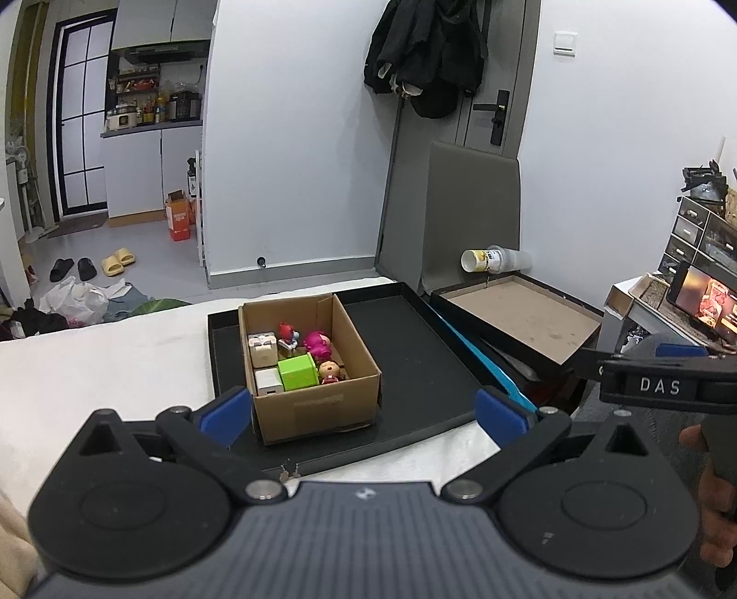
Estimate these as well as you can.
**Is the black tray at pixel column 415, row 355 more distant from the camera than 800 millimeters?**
No.

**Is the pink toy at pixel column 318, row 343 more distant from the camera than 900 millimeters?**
No.

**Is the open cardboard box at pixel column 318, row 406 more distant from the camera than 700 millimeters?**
No.

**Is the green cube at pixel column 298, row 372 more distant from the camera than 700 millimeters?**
No.

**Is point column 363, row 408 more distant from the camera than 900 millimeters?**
No.

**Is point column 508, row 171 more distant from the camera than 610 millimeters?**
Yes.

